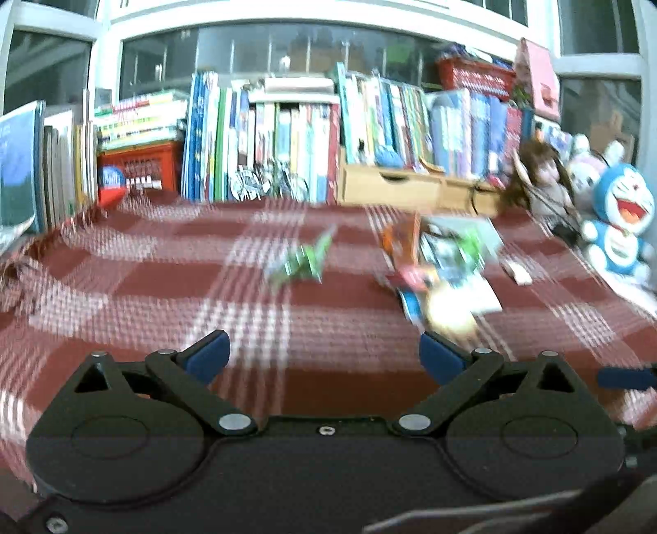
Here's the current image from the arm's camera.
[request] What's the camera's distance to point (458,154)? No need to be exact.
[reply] I'd estimate 68 cm.
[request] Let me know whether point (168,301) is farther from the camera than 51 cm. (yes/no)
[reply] No
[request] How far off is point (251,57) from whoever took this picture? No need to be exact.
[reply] Roughly 79 cm.
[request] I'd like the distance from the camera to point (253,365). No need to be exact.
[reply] Looks like 22 cm.
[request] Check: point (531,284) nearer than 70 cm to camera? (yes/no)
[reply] Yes
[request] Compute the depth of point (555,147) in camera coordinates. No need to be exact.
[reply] I'd say 61 cm.
